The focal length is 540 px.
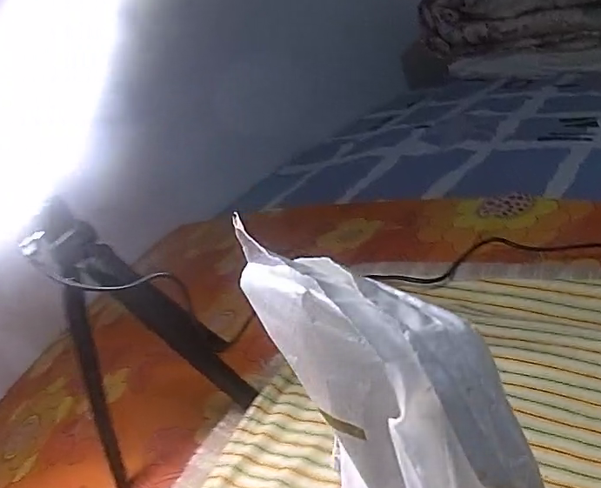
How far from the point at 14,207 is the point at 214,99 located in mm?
692

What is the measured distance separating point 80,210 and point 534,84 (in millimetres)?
871

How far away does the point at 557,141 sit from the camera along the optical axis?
2.209 ft

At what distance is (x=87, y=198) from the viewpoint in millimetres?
808

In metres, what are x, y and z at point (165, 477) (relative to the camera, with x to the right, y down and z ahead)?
(-0.102, 0.156, 0.346)

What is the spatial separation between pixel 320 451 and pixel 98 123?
71.1 cm

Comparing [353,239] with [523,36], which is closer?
[353,239]

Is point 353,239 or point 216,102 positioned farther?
point 216,102

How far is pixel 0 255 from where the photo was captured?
70.6 centimetres

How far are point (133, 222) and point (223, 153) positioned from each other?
21.8 cm

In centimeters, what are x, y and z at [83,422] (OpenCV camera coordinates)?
(-22.2, 15.6, 48.1)

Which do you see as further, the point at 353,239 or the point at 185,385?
the point at 353,239

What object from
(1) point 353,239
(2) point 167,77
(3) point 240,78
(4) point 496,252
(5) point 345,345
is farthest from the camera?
(3) point 240,78

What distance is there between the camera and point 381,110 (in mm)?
1188

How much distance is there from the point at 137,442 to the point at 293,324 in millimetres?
350

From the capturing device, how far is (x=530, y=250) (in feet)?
1.267

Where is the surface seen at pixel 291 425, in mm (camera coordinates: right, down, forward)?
(-7, 110, 316)

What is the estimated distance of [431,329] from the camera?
0.088 metres

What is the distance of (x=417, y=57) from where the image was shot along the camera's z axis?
129.6cm

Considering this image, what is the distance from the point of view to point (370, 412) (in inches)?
3.76

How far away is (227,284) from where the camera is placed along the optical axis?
589 mm

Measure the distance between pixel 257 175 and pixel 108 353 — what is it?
529mm

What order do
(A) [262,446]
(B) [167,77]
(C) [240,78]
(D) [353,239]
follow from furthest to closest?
(C) [240,78], (B) [167,77], (D) [353,239], (A) [262,446]
